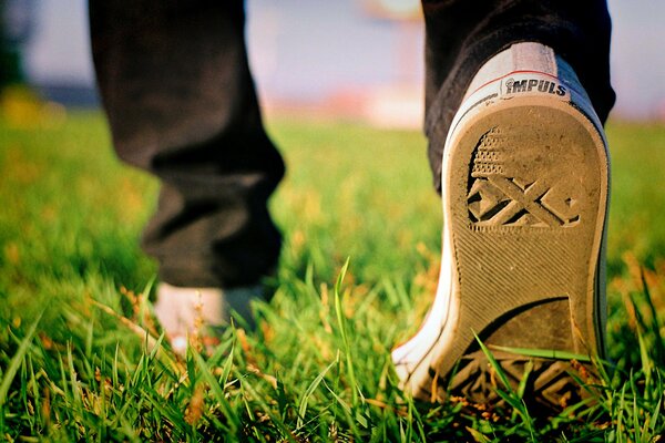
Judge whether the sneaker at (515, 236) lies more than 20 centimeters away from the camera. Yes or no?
Yes
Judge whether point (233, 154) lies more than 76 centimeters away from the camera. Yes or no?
No
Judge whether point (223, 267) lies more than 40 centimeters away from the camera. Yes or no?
Yes
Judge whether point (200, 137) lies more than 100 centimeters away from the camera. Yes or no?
No
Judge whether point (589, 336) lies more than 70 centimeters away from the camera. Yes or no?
No
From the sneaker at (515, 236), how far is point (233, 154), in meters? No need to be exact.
About 0.23 meters
